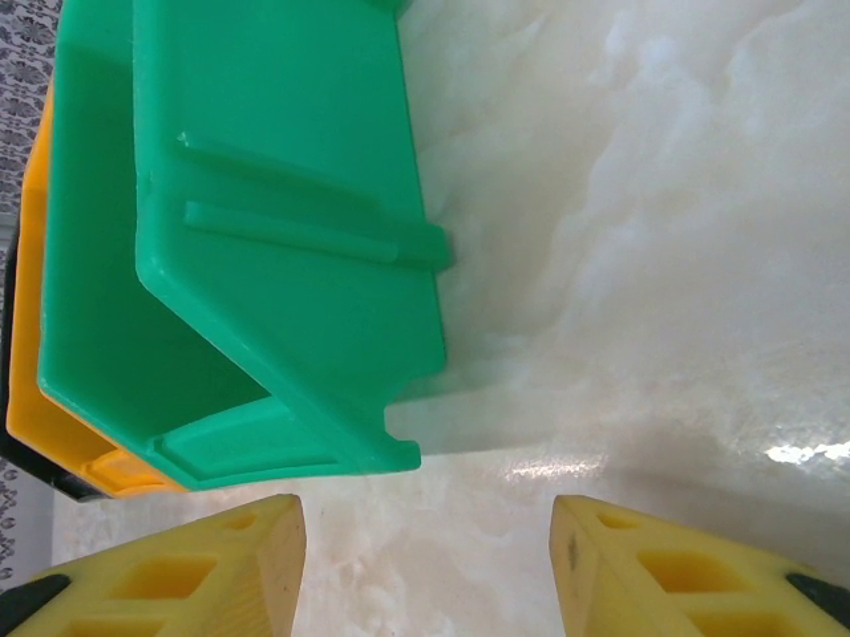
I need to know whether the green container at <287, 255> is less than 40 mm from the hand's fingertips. nope
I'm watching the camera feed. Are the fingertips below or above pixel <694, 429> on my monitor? below
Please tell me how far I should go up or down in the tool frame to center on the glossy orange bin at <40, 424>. 85 mm down
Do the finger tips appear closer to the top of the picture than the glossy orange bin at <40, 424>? nope
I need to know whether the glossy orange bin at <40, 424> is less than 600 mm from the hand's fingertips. yep
